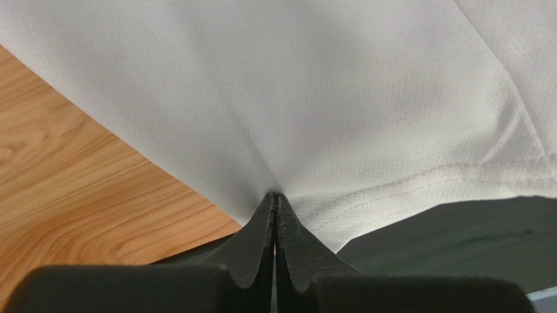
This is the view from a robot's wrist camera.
**Question:** What's the depth of the spot at pixel (369,259) in this frame? A rough figure will do.
**Answer:** That's 179 millimeters.

**Question:** Pick the farther one: the spot at pixel (287,266) or the spot at pixel (77,13).
**Answer:** The spot at pixel (77,13) is farther.

**Question:** Can you tell how far the spot at pixel (535,104) is from the camera? A rough figure will do.
**Answer:** Roughly 124 millimeters from the viewpoint.

**Question:** Is the camera closer to the spot at pixel (127,175) than to the spot at pixel (357,15)? Answer yes or no.
**Answer:** No

**Question:** depth of the spot at pixel (141,185)
A rough figure will do.
**Answer:** Roughly 145 millimeters.

